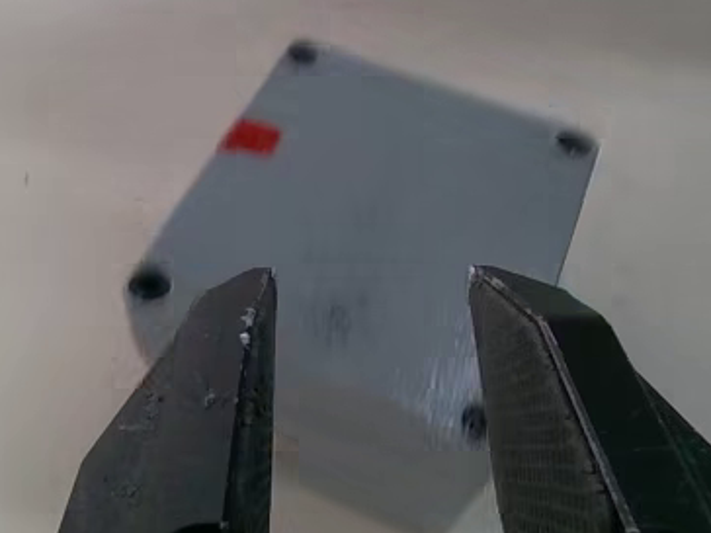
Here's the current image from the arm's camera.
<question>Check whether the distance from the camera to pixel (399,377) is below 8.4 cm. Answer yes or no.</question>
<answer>no</answer>
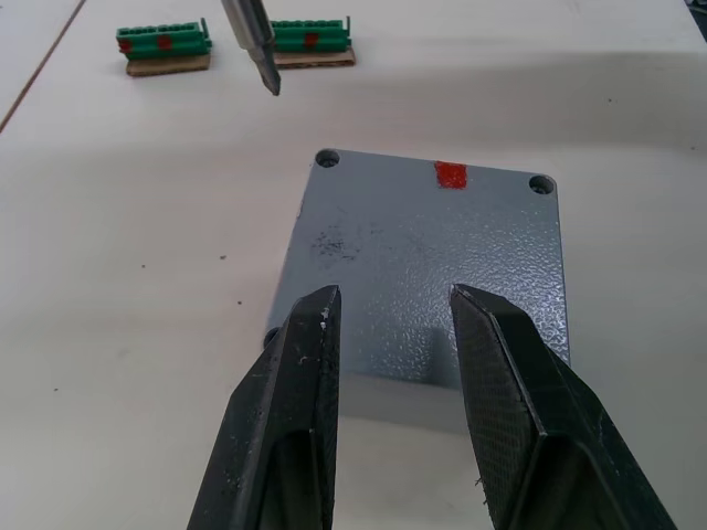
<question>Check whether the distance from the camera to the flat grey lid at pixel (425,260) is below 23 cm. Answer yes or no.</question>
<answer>yes</answer>
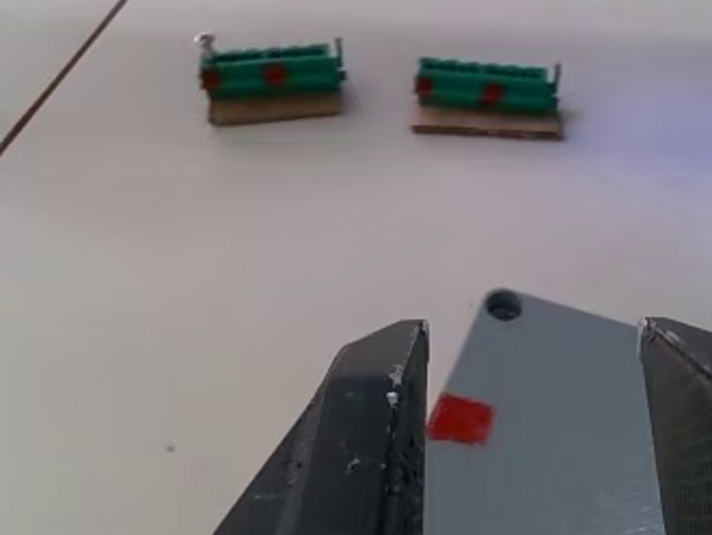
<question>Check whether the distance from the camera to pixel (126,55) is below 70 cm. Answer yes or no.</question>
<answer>yes</answer>
